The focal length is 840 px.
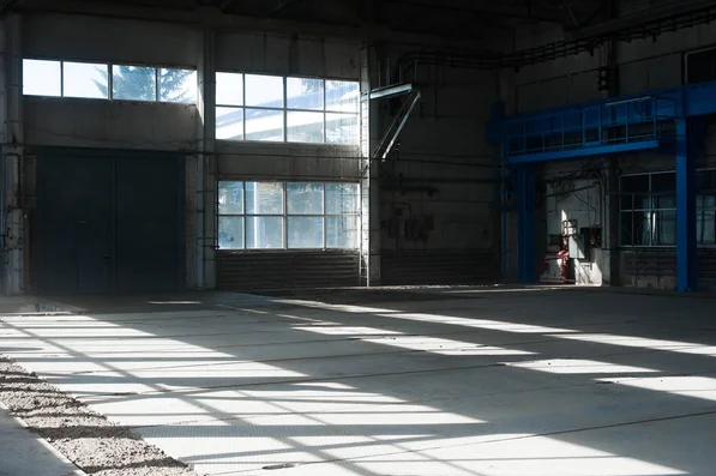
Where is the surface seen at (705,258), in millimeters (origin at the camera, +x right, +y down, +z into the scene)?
(9548, 560, 23118)

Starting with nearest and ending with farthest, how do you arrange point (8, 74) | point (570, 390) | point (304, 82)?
point (570, 390) < point (8, 74) < point (304, 82)

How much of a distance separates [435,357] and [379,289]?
1345cm

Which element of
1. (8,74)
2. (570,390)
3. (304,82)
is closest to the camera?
(570,390)

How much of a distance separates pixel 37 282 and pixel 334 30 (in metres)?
11.5

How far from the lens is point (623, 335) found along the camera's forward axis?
43.2 feet

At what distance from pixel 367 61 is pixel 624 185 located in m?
8.77

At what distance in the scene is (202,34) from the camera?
951 inches

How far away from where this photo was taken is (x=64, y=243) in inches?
885

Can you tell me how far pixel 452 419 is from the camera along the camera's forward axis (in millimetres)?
7187

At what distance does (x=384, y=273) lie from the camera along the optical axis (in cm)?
2673

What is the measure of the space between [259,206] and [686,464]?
66.5 feet

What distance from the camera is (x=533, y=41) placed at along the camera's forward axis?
27.9m

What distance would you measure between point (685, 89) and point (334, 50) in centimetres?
1047

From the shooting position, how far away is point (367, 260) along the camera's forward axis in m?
26.2

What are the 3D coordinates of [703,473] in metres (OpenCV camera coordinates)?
(2.26, 1.53, 5.50)

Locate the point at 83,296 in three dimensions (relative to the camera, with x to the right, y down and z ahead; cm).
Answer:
(-706, 151, 2166)

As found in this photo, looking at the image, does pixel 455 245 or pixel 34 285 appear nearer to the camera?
pixel 34 285

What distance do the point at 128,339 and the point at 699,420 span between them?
28.0ft

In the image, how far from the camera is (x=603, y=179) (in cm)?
2585

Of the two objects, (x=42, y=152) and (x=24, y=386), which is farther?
(x=42, y=152)

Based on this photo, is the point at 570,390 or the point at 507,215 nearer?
the point at 570,390

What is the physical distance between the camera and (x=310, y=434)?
6653 millimetres
